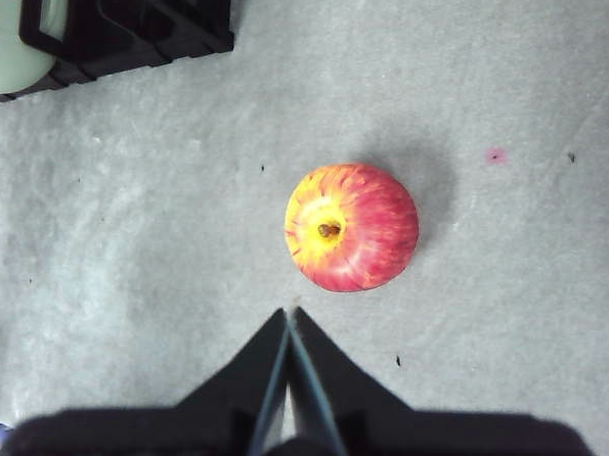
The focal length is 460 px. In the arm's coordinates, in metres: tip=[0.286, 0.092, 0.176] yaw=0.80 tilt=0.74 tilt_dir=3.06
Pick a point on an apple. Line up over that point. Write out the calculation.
Apple: pixel (350, 227)
Where the gripper would land: (429, 317)
Offset right in the picture ~ -0.022 m
Offset up in the picture ~ 0.046 m
Picture right, in the arm's axes = (cos(yaw), sin(yaw)) = (cos(0.80), sin(0.80)) = (0.697, 0.717)
Picture up, in the arm's axes = (-sin(yaw), cos(yaw)) = (-0.717, 0.697)
Move = offset right * picture right + offset up * picture up = -0.022 * (0.697, 0.717) + 0.046 * (-0.717, 0.697) = (-0.048, 0.016) m
Goal = tip + move = (0.286, 0.092) + (-0.048, 0.016) = (0.238, 0.108) m
Length of the move = sqrt((-0.048)**2 + 0.016**2) = 0.051 m
Lined up already (within 0.02 m)? 0.051 >= 0.02, so no
